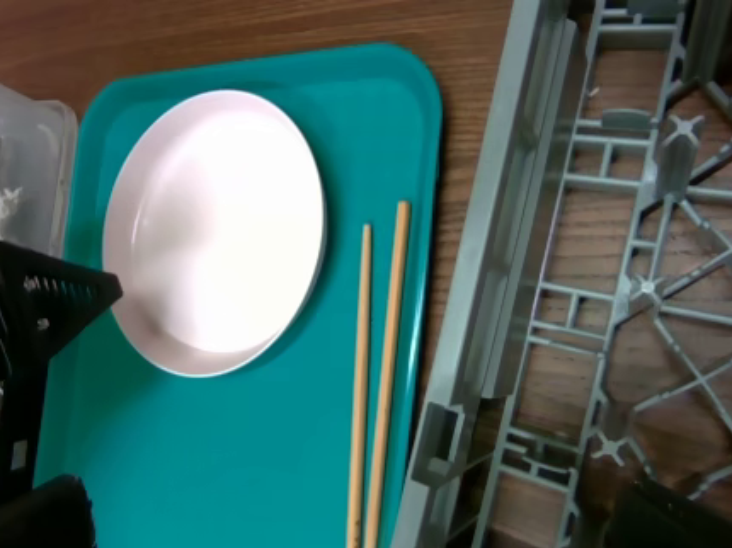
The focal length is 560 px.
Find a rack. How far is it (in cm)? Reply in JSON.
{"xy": [666, 307], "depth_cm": 24.2}
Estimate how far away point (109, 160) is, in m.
0.432
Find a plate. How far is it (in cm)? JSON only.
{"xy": [218, 230], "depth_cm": 36.7}
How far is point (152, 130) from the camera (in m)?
0.380
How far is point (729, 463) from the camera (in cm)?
23.3
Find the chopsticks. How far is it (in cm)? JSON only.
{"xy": [383, 388], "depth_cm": 30.3}
